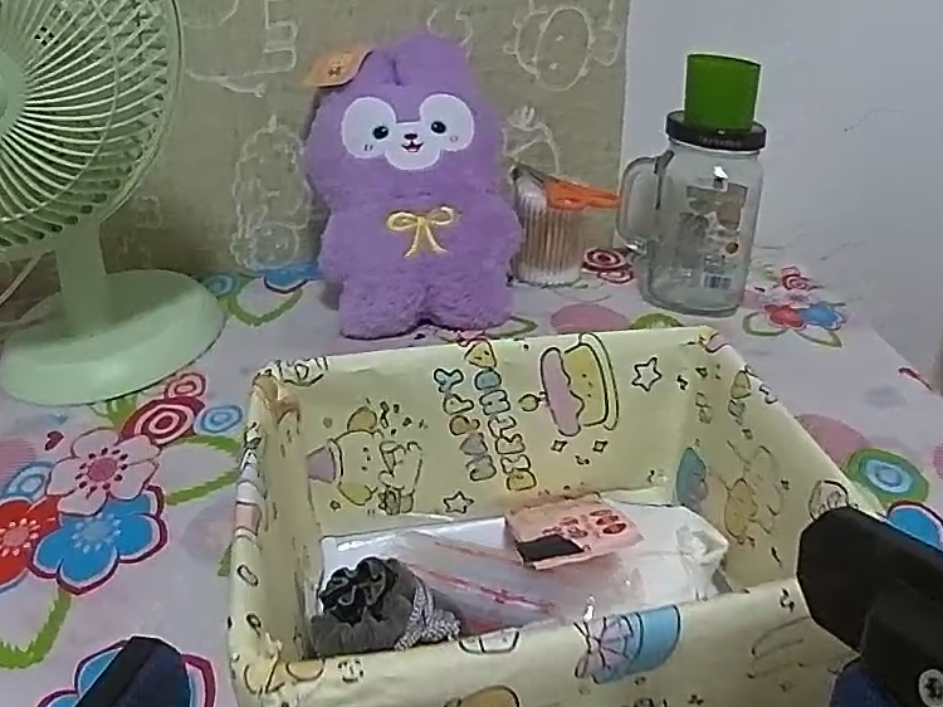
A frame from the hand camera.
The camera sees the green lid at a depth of 475 millimetres.
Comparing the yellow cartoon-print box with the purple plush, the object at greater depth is the purple plush.
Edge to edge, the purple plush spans 123 millimetres.
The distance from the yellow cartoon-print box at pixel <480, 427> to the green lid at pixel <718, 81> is 318 millimetres.
